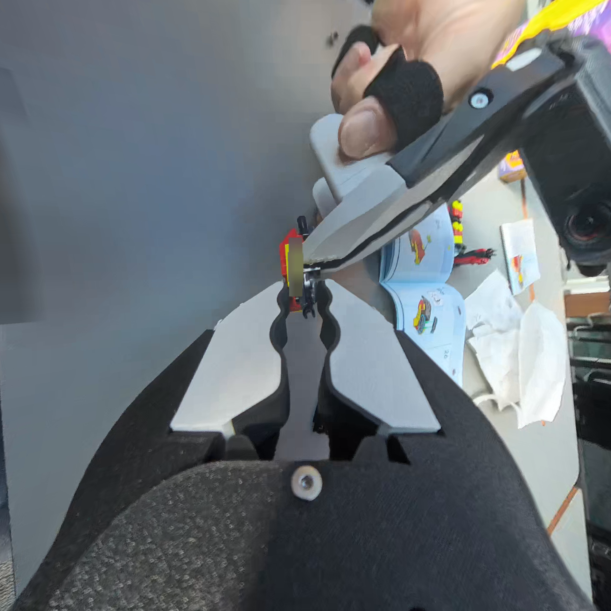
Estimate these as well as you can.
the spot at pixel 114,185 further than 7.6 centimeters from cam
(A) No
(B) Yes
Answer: B
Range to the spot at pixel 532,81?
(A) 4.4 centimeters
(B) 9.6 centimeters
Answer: B
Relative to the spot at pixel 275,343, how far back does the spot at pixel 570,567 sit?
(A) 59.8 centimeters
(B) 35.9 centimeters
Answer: B
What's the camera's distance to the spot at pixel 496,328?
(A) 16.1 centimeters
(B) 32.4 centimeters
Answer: B
